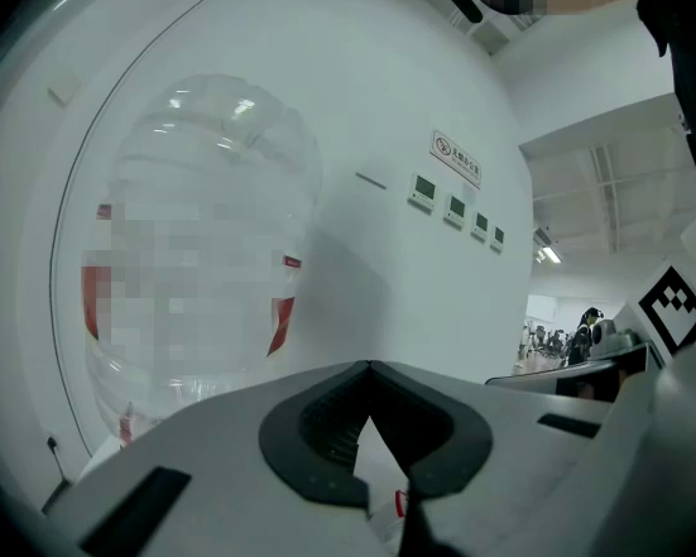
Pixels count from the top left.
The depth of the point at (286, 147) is 14.9 cm.
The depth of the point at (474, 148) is 52.6 cm.
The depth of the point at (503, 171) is 58.8 cm.
